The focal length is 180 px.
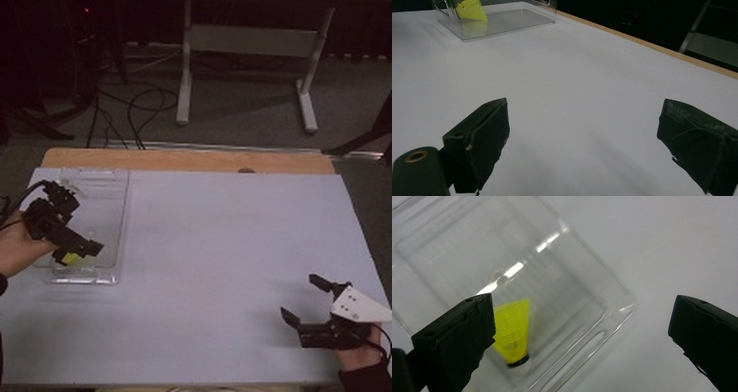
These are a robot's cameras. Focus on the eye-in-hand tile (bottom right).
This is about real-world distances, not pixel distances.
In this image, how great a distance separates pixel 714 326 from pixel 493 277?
8.39 inches

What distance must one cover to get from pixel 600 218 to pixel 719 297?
195mm

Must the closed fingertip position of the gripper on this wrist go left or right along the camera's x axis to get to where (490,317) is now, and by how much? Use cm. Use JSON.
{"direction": "left", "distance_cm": 4.7}

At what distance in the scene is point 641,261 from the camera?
0.777 ft

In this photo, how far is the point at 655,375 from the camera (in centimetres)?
21.9

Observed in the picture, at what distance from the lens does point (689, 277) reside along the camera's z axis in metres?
0.24

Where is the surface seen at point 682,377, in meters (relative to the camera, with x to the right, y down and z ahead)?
(0.149, 0.106, 0.221)

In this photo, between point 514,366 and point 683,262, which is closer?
point 514,366

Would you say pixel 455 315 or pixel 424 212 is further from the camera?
pixel 424 212

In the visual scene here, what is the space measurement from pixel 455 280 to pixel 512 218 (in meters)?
0.11

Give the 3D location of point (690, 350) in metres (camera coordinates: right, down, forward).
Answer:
(0.056, 0.025, 0.078)

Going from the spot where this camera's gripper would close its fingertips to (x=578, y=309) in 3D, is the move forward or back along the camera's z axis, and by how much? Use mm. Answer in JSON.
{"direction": "forward", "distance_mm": 109}

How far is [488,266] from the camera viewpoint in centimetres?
22.1

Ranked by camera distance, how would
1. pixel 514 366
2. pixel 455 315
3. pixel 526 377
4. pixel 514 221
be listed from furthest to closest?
pixel 514 221 → pixel 526 377 → pixel 514 366 → pixel 455 315

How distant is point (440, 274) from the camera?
0.22 m

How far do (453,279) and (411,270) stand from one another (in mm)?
52

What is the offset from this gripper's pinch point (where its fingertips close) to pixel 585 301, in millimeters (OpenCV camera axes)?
(17, 3, 111)

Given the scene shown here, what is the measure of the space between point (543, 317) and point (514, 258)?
0.08 metres

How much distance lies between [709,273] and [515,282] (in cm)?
26.4

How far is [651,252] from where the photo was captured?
0.24 m

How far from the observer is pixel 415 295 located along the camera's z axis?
0.21 m

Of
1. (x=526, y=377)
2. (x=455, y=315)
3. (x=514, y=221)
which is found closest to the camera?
(x=455, y=315)

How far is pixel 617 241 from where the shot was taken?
9.37 inches

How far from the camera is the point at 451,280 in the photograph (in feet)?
0.71

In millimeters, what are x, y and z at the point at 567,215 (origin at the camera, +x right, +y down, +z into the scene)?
(5, -106, 238)

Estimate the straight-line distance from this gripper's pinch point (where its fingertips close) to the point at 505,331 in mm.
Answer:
99

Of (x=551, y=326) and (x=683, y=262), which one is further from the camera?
(x=683, y=262)
